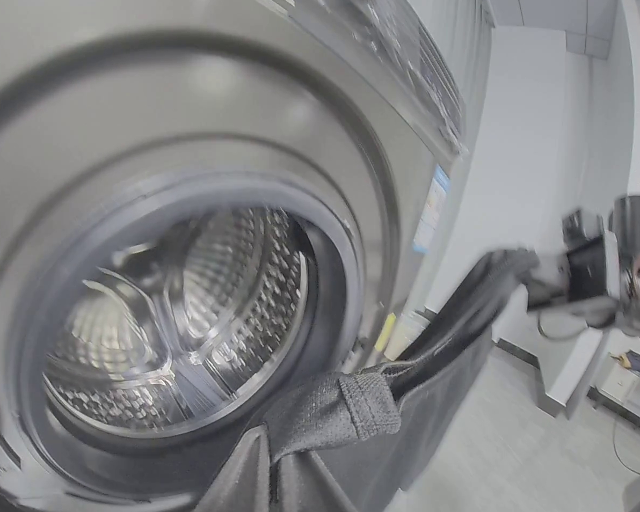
How far apart, point to point, are the spot at pixel (175, 187) and the spot at pixel (167, 306) in cm?
39.3
Check whether the spot at pixel (514, 190) lies at a greater depth than the spot at pixel (167, 306). (Y/N)
Y.
does the camera sit more than 20 cm from the spot at pixel (272, 23)
(Y/N)
N.
How far away does the spot at pixel (504, 271) sit from the point where this was shot in cm?
20.1
Which is further into the scene, the spot at pixel (197, 229) or the spot at pixel (175, 187)?
spot at pixel (197, 229)
Could you tell me how far apart the spot at pixel (504, 271) and the spot at pixel (197, 229) really are in cm?
44.3
